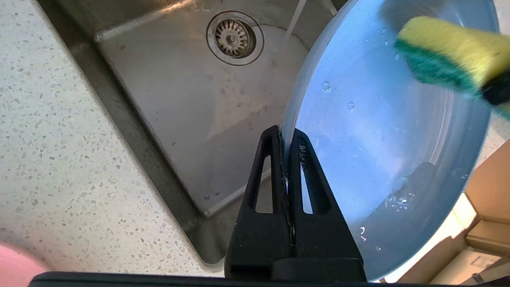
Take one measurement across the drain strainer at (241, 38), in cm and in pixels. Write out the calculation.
Actual size: about 11.9 cm
Opposite edges: (206, 38), (263, 38)
Size in the image = 263 - 206 = 57 px
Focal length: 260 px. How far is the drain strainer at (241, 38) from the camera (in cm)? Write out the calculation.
Distance from the camera = focal length * actual size / size in the image = 260 * 11.9 / 57 = 54.3 cm
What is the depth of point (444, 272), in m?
1.237
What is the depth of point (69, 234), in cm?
22.4
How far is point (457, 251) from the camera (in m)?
1.267
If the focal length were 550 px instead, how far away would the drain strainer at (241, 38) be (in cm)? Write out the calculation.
Distance from the camera = focal length * actual size / size in the image = 550 * 11.9 / 57 = 114.8 cm
